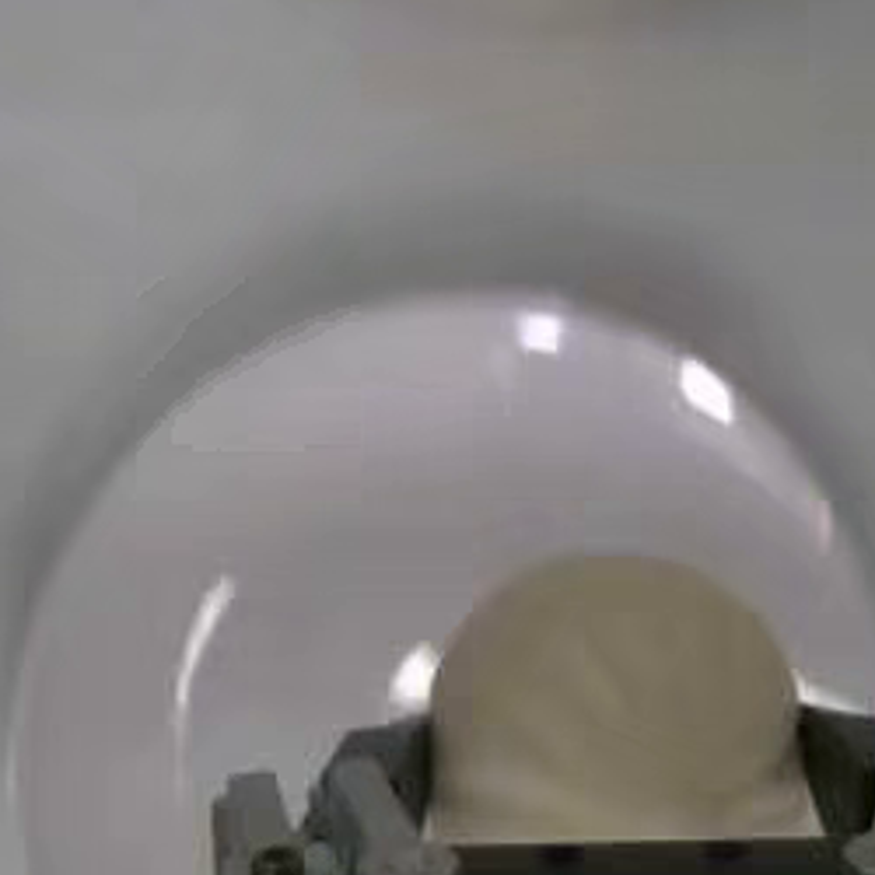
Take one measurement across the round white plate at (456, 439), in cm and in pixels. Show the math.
Physical span: about 29.5 cm
Opposite edges: (25, 850), (761, 416)
Span in pixels = sqrt((761 - 25)^2 + (850 - 416)^2) = 854 px
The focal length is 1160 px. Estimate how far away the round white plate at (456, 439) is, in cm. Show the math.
Distance = focal length * physical span / span in pixels = 1160 * 29.5 / 854 = 40.1 cm
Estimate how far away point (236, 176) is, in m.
0.426
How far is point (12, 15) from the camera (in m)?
0.410
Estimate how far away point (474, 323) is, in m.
0.419
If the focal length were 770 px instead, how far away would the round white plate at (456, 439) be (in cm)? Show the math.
Distance = focal length * physical span / span in pixels = 770 * 29.5 / 854 = 26.6 cm
